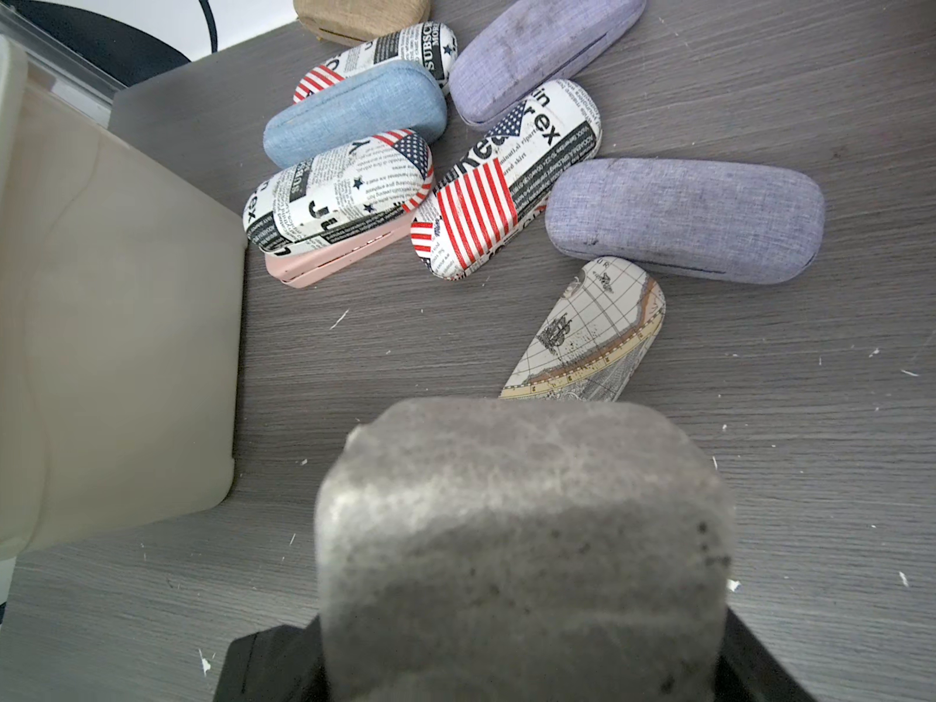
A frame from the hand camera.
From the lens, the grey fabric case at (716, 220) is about 21.8 centimeters away.
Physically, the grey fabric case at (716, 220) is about 15.3 centimeters in length.
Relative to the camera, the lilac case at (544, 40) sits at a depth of 27.5 centimeters.
